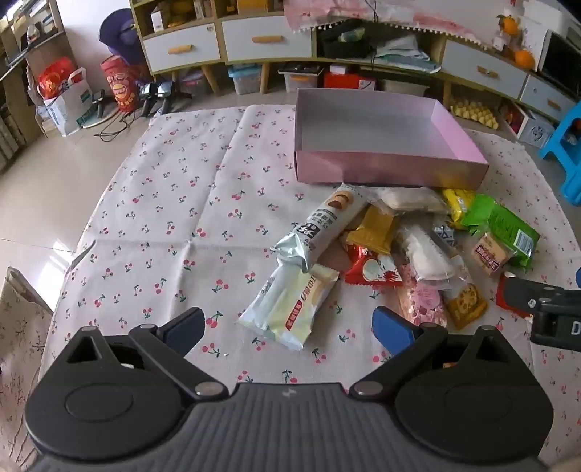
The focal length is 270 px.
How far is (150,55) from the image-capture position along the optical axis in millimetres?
893

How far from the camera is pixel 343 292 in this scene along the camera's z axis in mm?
249

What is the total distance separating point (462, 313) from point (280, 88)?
4.055 feet

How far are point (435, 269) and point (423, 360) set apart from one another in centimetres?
17.0

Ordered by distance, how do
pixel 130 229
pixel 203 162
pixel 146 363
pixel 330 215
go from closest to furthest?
pixel 146 363, pixel 330 215, pixel 130 229, pixel 203 162

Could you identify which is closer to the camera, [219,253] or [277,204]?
[219,253]

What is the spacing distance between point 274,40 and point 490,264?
1.084 metres

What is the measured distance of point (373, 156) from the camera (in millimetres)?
275

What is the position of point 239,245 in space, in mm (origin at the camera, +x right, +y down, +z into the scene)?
(-51, -1, 285)

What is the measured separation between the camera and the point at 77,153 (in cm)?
106.0

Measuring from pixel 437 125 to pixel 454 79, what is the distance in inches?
32.82

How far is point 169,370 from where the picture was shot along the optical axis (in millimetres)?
66

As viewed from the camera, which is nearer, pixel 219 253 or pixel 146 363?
pixel 146 363

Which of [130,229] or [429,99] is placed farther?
[429,99]

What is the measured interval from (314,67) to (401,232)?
1.036 m

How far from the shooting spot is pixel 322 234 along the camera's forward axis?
0.250m

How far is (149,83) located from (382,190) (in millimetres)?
1309

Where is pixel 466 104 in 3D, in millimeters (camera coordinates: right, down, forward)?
(909, -723, 1006)

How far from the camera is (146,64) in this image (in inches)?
38.92

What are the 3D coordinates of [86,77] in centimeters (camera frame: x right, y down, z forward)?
(-126.6, -106.6, 107.8)

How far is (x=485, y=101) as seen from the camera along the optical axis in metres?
1.064

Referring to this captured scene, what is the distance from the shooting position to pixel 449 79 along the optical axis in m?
0.852

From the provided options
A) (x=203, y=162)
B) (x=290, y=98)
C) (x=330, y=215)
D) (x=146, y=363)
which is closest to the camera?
(x=146, y=363)
